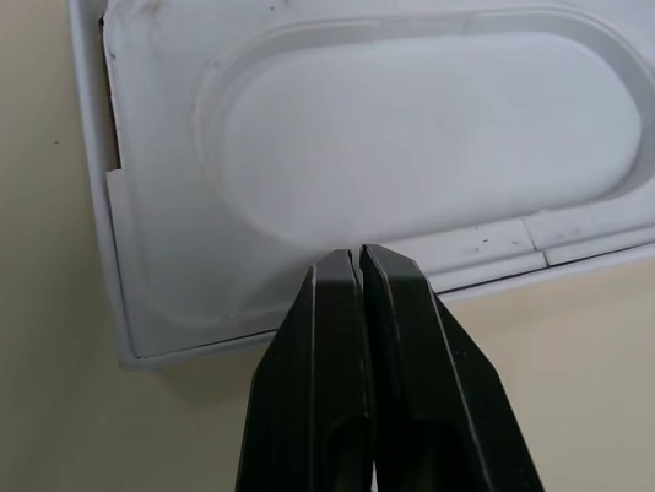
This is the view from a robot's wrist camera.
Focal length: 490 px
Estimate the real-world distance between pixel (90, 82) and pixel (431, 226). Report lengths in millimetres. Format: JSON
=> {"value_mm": 80}
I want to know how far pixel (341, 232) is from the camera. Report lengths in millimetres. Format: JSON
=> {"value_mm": 106}
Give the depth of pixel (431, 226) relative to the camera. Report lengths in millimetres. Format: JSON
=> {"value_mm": 111}
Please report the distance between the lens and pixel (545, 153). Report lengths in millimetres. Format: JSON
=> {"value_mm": 122}
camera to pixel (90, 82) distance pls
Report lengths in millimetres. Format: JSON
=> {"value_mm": 99}
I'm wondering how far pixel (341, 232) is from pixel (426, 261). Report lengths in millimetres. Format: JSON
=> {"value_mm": 19}
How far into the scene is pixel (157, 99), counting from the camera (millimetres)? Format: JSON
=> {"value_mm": 101}
